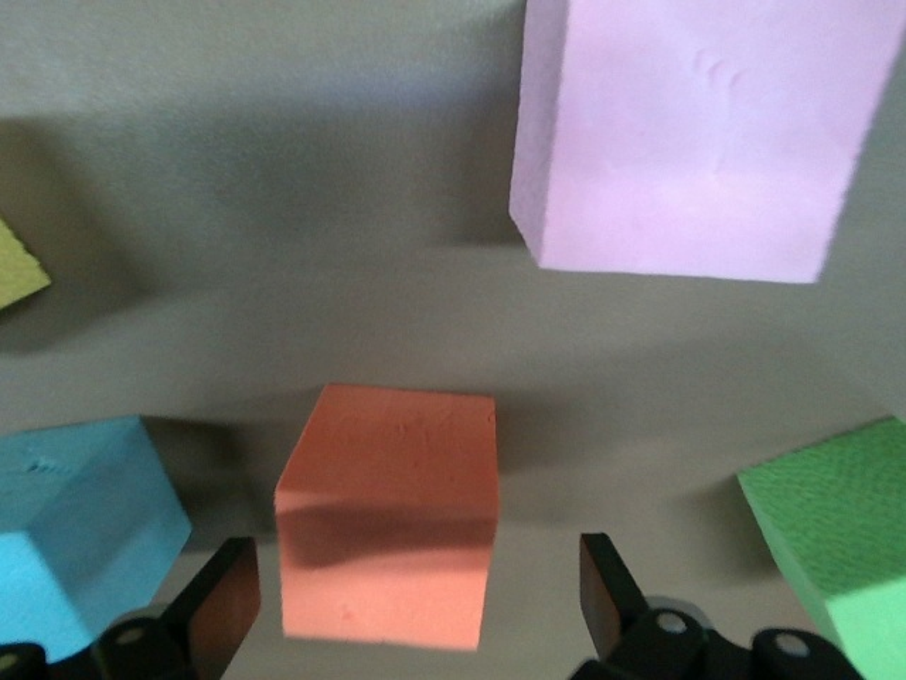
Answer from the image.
Question: How far is the orange block displaced vertically from the end effector's aim, in the end effector frame?
Answer: up: 1.6 centimeters

Question: Measure how far the green cube is from the gripper's fingertips.
Answer: 13.1 centimeters

Question: For the orange block, what's the left/right correction for the gripper?
Answer: left: 0.7 centimeters

